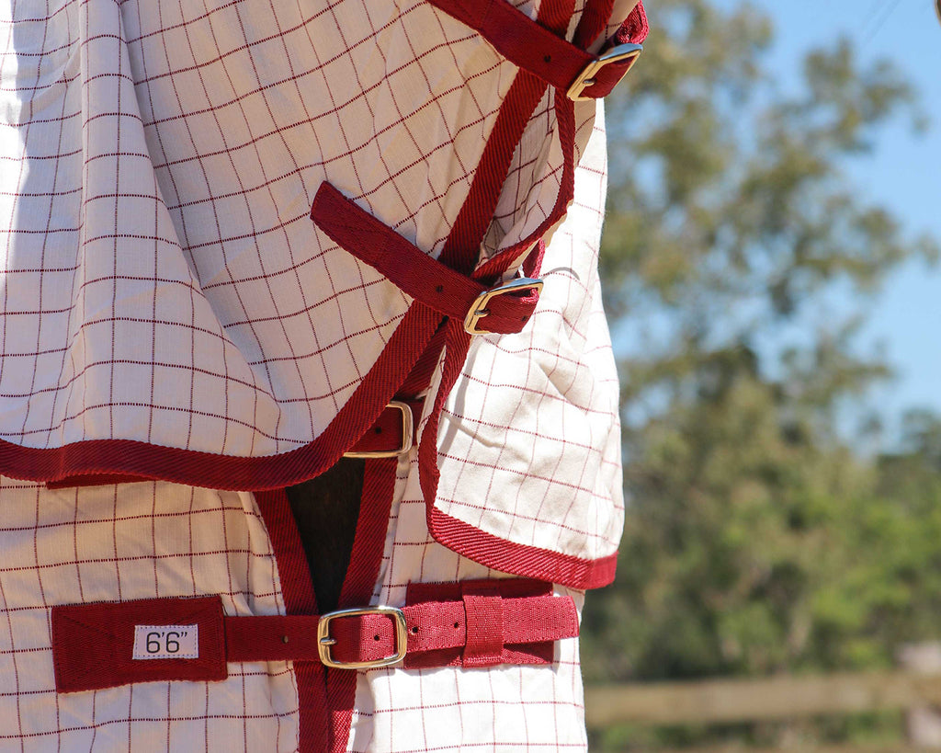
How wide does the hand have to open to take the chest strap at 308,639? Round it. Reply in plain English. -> 0.03 m, roughly.
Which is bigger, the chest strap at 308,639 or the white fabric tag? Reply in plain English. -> my pick is the chest strap
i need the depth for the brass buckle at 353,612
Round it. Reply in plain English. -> Somewhere near 1.15 m.
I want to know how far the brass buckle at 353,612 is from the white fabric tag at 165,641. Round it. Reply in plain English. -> Best guess: 0.13 m.
